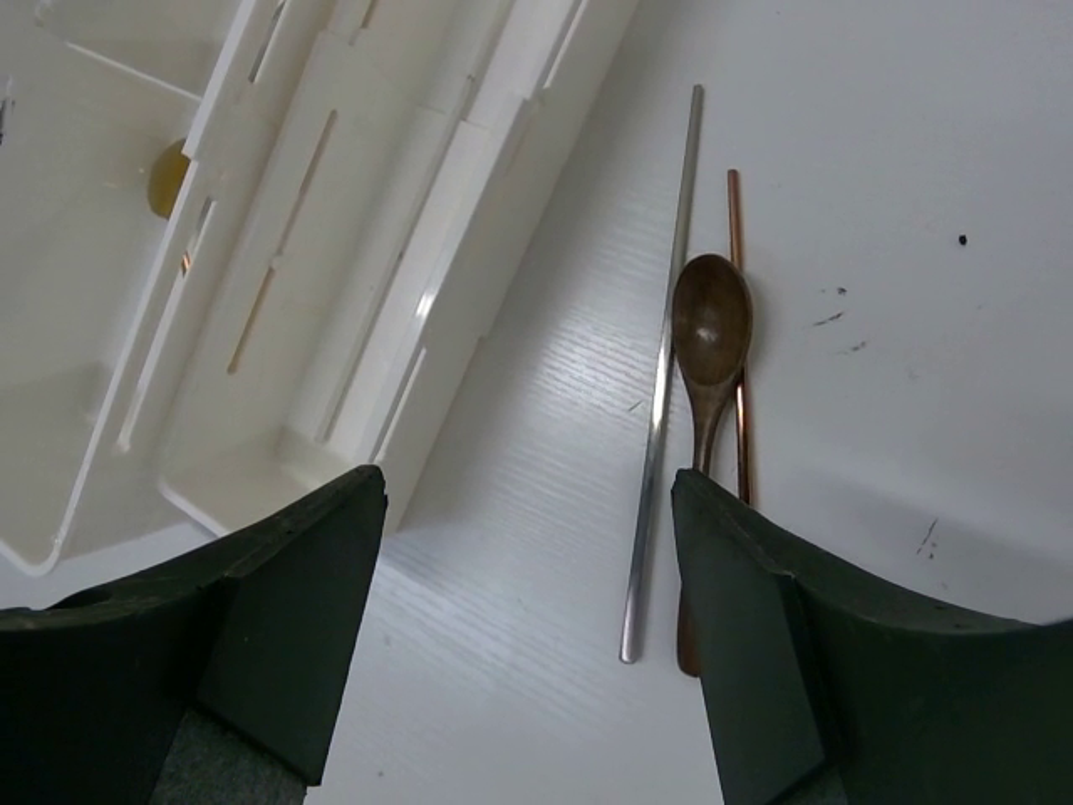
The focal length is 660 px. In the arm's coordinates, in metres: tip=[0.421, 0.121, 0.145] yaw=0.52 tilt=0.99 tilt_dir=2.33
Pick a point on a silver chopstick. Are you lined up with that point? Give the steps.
Silver chopstick: pixel (654, 453)
Spot straight below the gripper: (643, 467)
Gap right in the picture ≈ 0.004 m
Gap up in the picture ≈ 0.006 m
Picture right, in the arm's axes = (cos(yaw), sin(yaw)) = (cos(0.52), sin(0.52)) = (0.868, 0.497)
Picture up, in the arm's axes = (-sin(yaw), cos(yaw)) = (-0.497, 0.868)
Move = gap right · picture right + gap up · picture up = 0.004 · (0.868, 0.497) + 0.006 · (-0.497, 0.868) = (0.000, 0.007) m
Goal = tip + move = (0.421, 0.121) + (0.000, 0.007) = (0.421, 0.128) m
Length of the move = √(0.000² + 0.007²) = 0.007 m
Lined up (within 0.02 m)? 0.007 < 0.02, so yes
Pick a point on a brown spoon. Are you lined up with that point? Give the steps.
Brown spoon: pixel (713, 302)
Spot straight below the gripper: (643, 467)
Gap right in the picture ≈ 0.031 m
Gap up in the picture ≈ 0.062 m
Picture right, in the arm's axes = (cos(yaw), sin(yaw)) = (cos(0.52), sin(0.52)) = (0.868, 0.497)
Picture up, in the arm's axes = (-sin(yaw), cos(yaw)) = (-0.497, 0.868)
Move = gap right · picture right + gap up · picture up = 0.031 · (0.868, 0.497) + 0.062 · (-0.497, 0.868) = (-0.004, 0.069) m
Goal = tip + move = (0.421, 0.121) + (-0.004, 0.069) = (0.417, 0.190) m
Length of the move = √((-0.004)² + 0.069²) = 0.069 m
Lined up (within 0.02 m)? 0.069 ≥ 0.02, so no
